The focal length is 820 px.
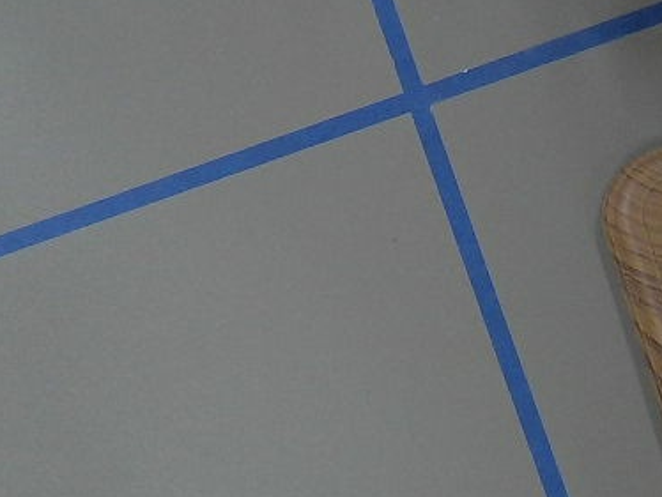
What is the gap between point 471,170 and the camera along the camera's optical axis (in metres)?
0.399

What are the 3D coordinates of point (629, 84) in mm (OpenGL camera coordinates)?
(145, 80, -395)

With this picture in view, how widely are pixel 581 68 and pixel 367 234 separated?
0.132 metres

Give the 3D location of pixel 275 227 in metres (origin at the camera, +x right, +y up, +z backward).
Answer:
(-0.027, 0.010, -0.404)

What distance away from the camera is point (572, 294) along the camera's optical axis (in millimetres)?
396

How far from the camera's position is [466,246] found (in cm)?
39.9

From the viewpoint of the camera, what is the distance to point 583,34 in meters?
0.396

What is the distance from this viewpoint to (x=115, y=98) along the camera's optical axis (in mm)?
408

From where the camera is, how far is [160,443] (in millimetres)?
407

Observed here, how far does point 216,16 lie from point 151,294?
140mm

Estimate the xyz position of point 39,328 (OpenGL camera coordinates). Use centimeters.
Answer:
(-14.3, -3.9, -41.0)

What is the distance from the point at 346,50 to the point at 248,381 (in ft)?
0.555

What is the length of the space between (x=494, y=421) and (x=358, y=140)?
0.153 metres

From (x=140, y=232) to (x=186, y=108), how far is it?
0.065 metres

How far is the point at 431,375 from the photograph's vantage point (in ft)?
1.313

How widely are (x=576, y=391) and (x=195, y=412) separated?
186 mm

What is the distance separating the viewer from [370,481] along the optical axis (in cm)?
40.2

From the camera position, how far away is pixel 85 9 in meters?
0.409
